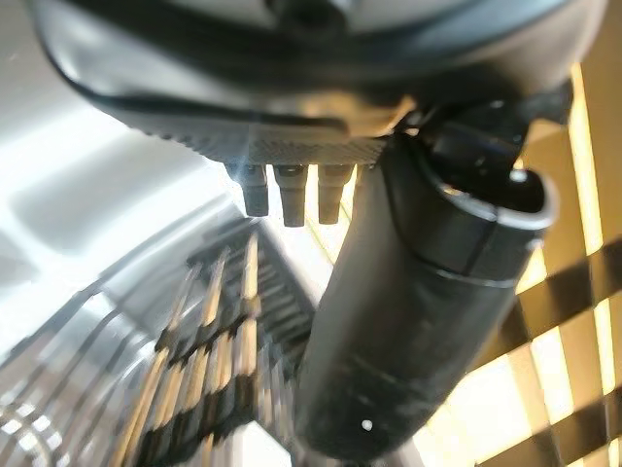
(1) Compute the depth of the point at (484, 269) in camera coordinates. Answer in inches. Tell me briefly.
Solution: About 2.0 inches from the camera.
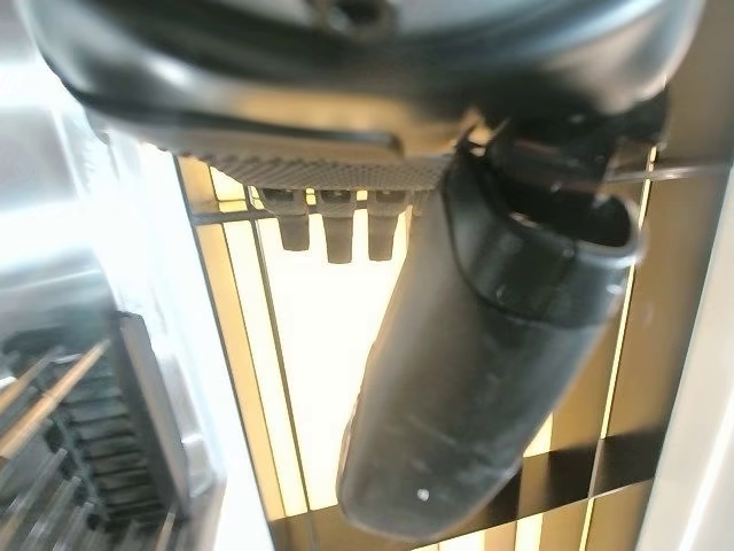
(2) Compute the depth of the point at (429, 123) in camera coordinates. Answer in inches. Tell me briefly.
Solution: About 2.0 inches from the camera.
